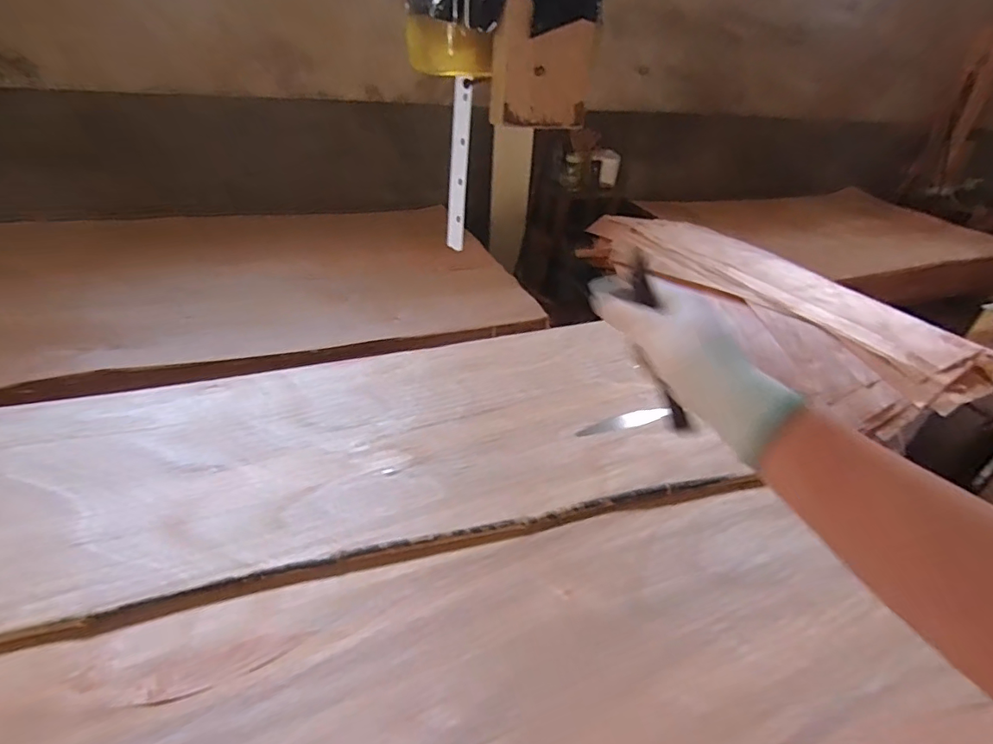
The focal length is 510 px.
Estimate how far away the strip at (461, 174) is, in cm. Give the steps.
Edges: (463, 76), (454, 250)
Actual span ≈ 15.1 cm
Apparent span = sqrt((463 - 454)^2 + (250 - 76)^2) = 174 px
Depth = focal length * actual span / apparent span = 510 * 15.1 / 174 = 44.3 cm
